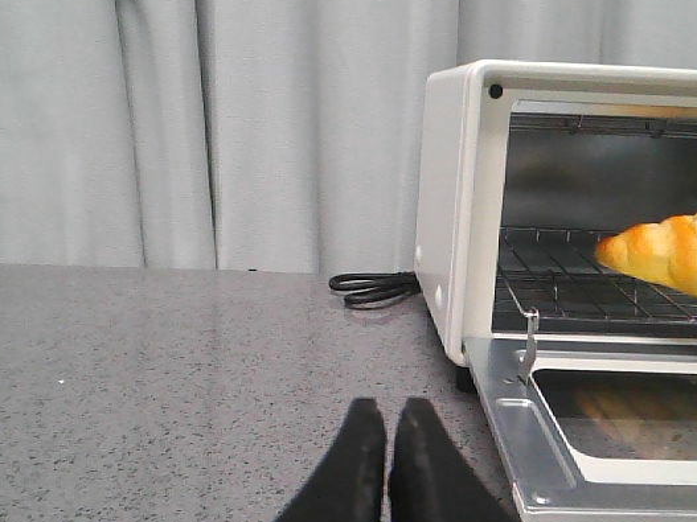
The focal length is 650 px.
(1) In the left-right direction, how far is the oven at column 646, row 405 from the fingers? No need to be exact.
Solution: Probably 6in to the right.
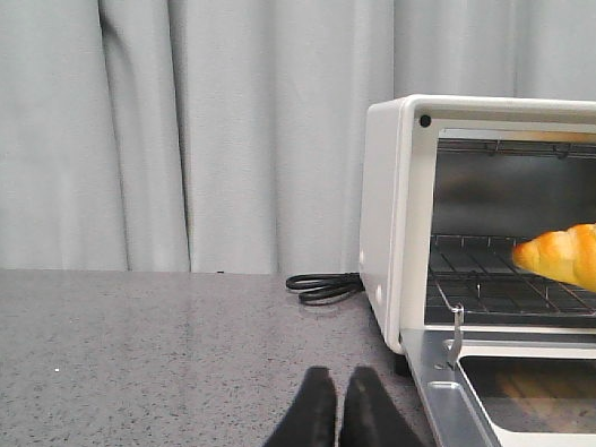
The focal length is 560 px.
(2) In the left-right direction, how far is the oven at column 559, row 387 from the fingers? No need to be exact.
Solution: Probably 6in to the right.
